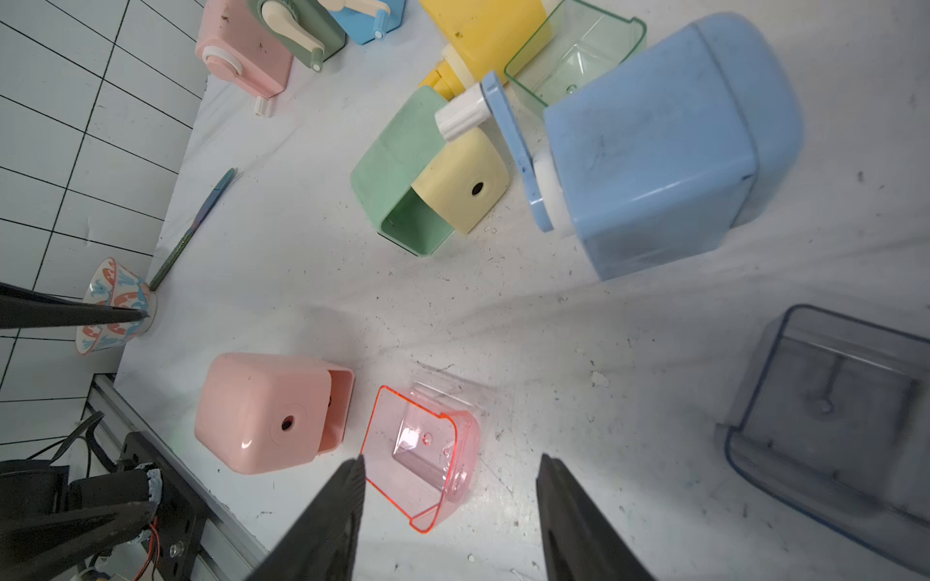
Operator question: how far should I jog the arm left/right and up/down to center on the light blue sharpener at pixel 676,140?
A: 3 inches right, 3 inches up
B: 3 inches left, 3 inches down
C: 3 inches right, 3 inches down
D: 3 inches left, 3 inches up
A
I need the approach-axis distance from the fingertips to the pink pencil sharpener at pixel 272,412.
A: 3 inches
B: 1 inch
A
Tell me the distance from the camera to the light blue sharpener at pixel 676,140.
A: 6 inches
B: 4 inches
B
Sideways distance, fingertips to the pink pencil sharpener at pixel 272,412?
A: 4 inches left
B: 4 inches right
A
